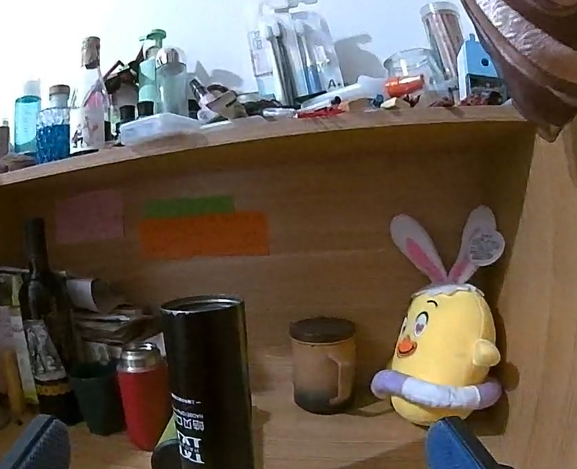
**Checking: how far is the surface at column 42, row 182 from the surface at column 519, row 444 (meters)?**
~0.670 meters

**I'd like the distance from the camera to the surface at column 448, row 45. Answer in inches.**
~19.5 inches

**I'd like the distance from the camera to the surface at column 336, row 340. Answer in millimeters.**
~527 millimeters

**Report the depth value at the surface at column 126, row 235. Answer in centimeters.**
~66.0 centimeters

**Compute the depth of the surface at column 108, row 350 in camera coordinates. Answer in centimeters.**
~54.8 centimeters

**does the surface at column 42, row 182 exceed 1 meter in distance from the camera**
no

